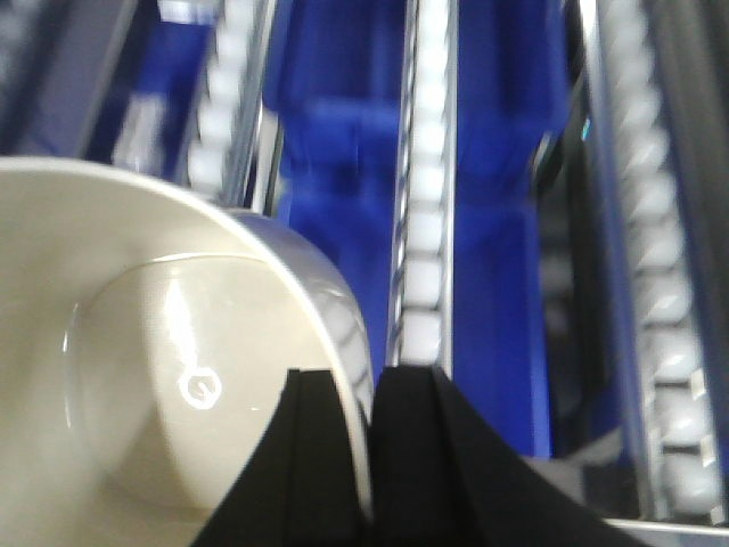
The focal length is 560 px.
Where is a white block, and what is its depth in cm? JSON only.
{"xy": [422, 325], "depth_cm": 33.6}
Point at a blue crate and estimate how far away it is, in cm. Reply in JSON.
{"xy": [335, 57], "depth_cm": 88.1}
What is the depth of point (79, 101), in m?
0.372
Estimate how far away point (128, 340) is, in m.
0.173
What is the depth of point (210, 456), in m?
0.171
